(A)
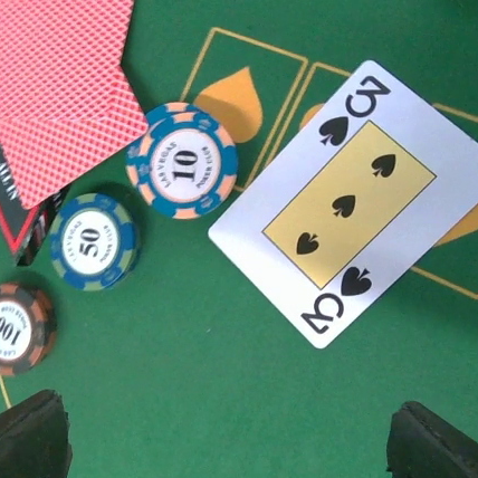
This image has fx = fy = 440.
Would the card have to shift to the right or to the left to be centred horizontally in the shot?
Left.

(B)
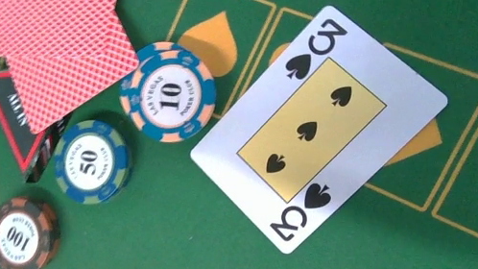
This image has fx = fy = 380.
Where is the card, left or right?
Right.

